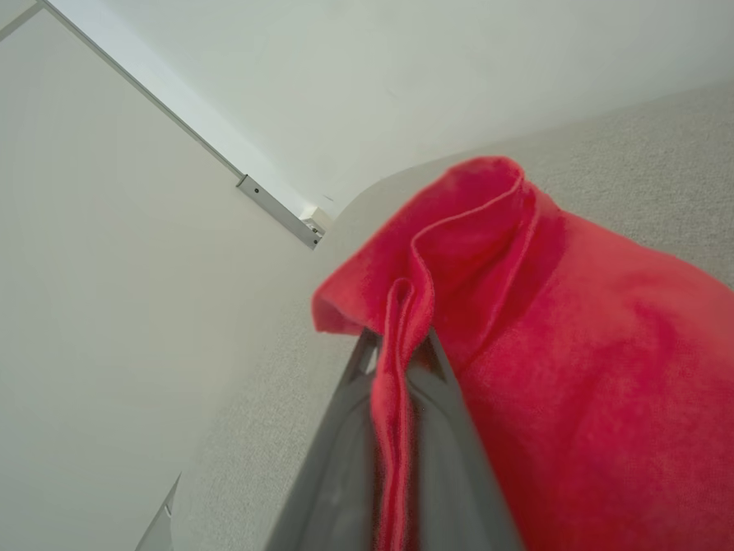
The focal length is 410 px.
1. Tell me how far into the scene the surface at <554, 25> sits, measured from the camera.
About 41.2 cm.
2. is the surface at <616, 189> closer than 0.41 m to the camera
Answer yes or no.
yes
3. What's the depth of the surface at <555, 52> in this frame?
43.2 cm from the camera.
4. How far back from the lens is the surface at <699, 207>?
Maybe 15.5 cm.
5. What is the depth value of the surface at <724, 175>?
Roughly 15.7 cm.
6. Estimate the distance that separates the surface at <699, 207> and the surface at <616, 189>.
approx 4.4 cm
